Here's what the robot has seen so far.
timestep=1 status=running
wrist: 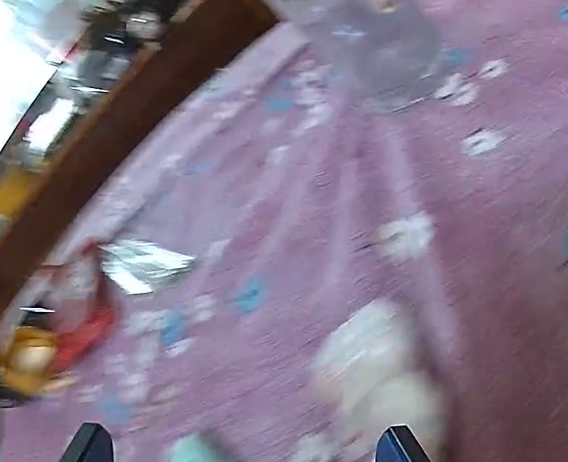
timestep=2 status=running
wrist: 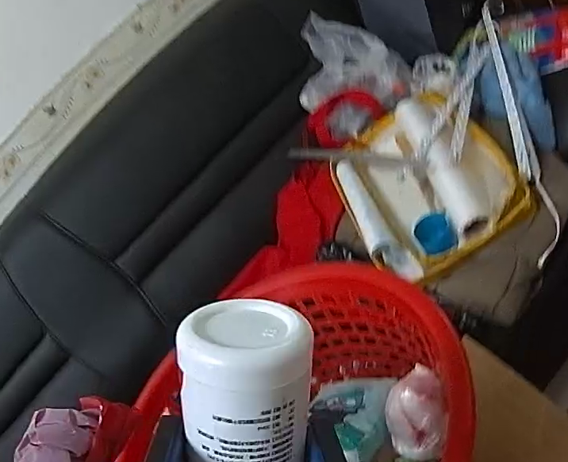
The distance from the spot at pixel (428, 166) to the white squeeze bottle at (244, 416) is 65.2 cm.
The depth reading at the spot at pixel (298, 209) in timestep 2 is 92.1 cm.
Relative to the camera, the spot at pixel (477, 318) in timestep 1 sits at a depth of 20.0 cm.
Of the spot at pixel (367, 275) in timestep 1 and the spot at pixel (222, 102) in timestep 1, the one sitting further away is the spot at pixel (222, 102) in timestep 1.
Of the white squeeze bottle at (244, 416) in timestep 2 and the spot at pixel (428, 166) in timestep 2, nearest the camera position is the white squeeze bottle at (244, 416) in timestep 2.
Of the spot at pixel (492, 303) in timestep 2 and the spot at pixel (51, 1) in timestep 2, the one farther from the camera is the spot at pixel (51, 1) in timestep 2.
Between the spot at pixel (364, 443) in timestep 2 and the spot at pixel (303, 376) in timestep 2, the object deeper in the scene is the spot at pixel (364, 443) in timestep 2.
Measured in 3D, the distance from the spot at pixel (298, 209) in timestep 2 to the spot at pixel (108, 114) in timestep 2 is 47.6 cm.
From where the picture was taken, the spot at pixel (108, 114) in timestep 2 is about 101.2 cm away.
